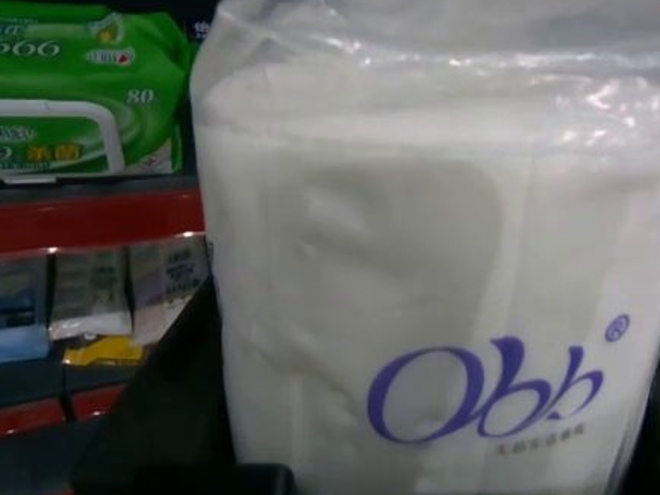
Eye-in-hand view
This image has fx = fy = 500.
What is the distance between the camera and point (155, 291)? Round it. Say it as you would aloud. seventy-one centimetres
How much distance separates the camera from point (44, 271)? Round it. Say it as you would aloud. seventy-one centimetres
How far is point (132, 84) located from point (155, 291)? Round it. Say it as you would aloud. forty-five centimetres
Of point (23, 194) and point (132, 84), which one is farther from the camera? point (23, 194)
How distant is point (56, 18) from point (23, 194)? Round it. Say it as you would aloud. twelve centimetres
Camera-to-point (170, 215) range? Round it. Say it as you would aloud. thirty-nine centimetres
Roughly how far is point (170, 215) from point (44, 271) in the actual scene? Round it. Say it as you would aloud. forty-two centimetres
